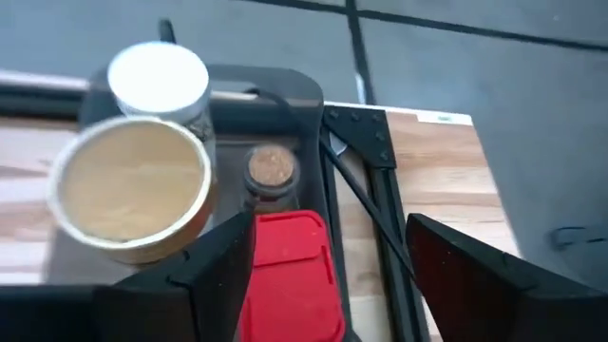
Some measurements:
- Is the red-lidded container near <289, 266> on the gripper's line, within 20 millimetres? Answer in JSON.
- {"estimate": false}
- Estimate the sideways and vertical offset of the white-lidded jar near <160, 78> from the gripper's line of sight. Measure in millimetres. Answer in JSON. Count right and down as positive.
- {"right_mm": -82, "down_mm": -46}
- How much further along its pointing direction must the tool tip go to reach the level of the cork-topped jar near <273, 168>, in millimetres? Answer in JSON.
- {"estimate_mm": 93}
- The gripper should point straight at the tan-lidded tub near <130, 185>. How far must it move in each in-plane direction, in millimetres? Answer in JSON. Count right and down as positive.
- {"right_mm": -81, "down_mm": -7}
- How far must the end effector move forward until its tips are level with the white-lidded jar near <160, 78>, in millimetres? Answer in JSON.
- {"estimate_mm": 63}
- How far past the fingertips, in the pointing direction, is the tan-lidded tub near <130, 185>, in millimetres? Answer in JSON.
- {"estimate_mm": 18}
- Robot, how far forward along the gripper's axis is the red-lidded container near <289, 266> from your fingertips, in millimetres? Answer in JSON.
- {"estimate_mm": 31}
